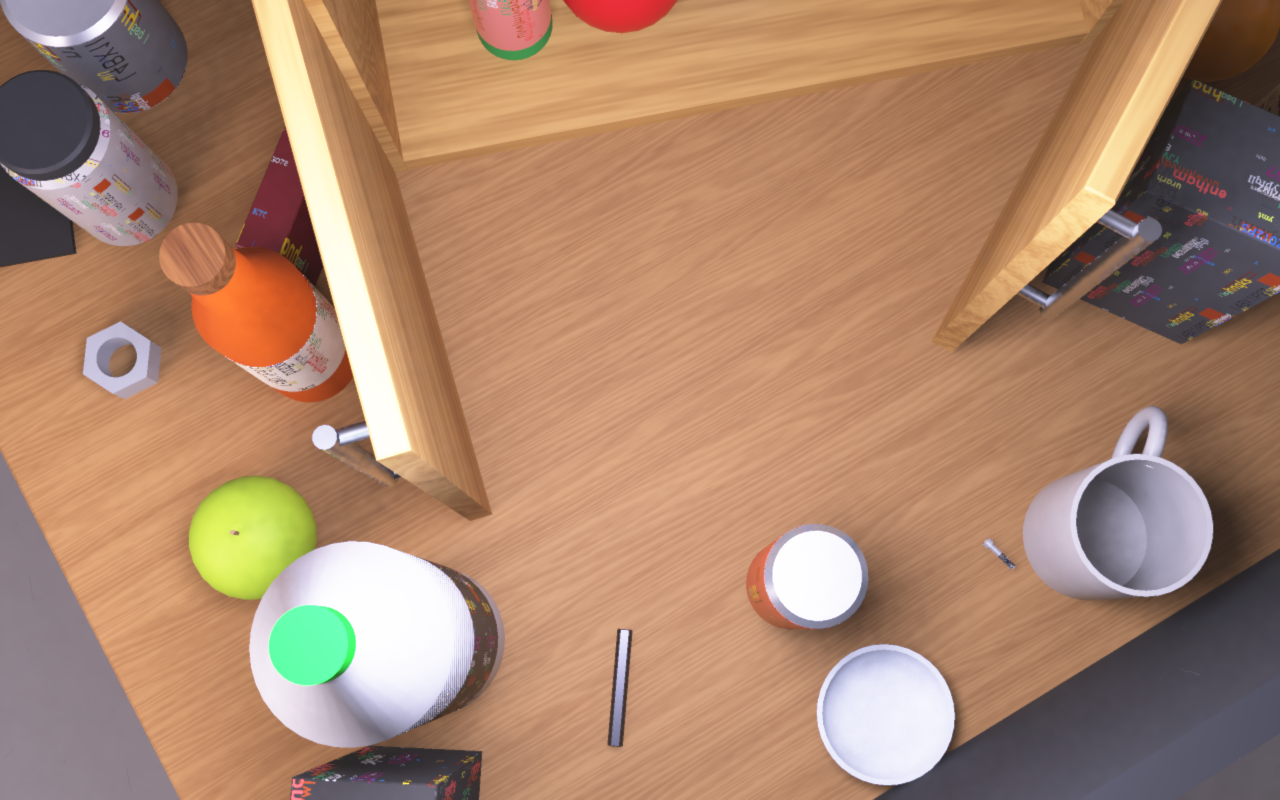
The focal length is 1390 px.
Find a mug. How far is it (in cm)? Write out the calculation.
Pixel: (1121, 522)
Edges: (1051, 586), (1189, 476)
Apparent size = sqrt((1189 - 1051)^2 + (586 - 476)^2) = 176 px
True size: about 10.5 cm
Distance = focal length * true size / apparent size = 1390 * 10.5 / 176 = 82.9 cm
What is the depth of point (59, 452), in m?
0.851
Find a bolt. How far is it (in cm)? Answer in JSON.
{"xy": [998, 553], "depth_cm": 83.5}
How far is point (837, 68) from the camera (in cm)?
87.5
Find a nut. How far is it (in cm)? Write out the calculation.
Pixel: (104, 351)
Edges: (87, 338), (156, 383)
Apparent size = sqrt((156 - 87)^2 + (383 - 338)^2) = 82 px
True size: about 4.9 cm
Distance = focal length * true size / apparent size = 1390 * 4.9 / 82 = 83.1 cm
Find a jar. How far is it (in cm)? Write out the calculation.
Pixel: (83, 159)
Edges: (48, 203), (114, 113)
Apparent size = sqrt((114 - 48)^2 + (203 - 113)^2) = 112 px
True size: about 6.2 cm
Distance = focal length * true size / apparent size = 1390 * 6.2 / 112 = 76.9 cm
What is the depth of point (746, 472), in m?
0.849
